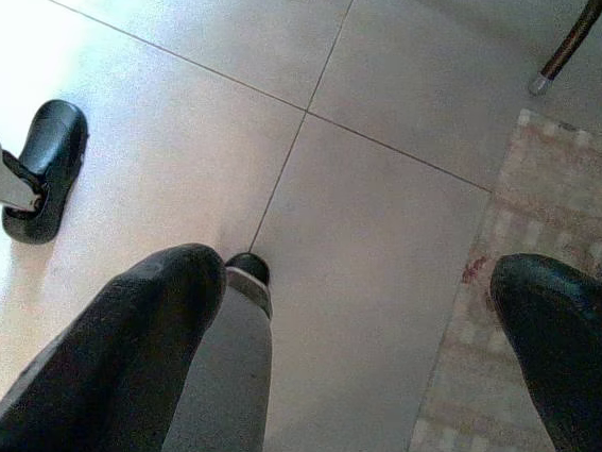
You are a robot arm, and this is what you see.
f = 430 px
Input: What's the camera's distance to the surface at (496, 102), in mm?
Output: 632 millimetres.
Input: How far into the scene is the woven mat at (465, 338), counting from the camera, in mm?
Output: The camera is 644 millimetres from the woven mat at (465, 338).
Input: Quick one: depth of the table leg at (572, 33), in mm?
Output: Depth: 561 millimetres.
Input: What's the depth to the tiled floor at (380, 214), in mm?
Output: Depth: 628 millimetres.
Input: What's the distance from my viewpoint to the surface at (487, 354), in mm?
Output: Maybe 647 millimetres.
Input: How far is the tiled floor at (380, 214) away from the table leg at (572, 33), in mm?
Output: It's about 359 millimetres.
Input: Is the surface at (224, 29) less than 400 millimetres away from where the picture was taken? (yes/no)
Output: No
Input: How far does the camera sit from the surface at (334, 448), in mm?
Output: Estimated at 641 millimetres.
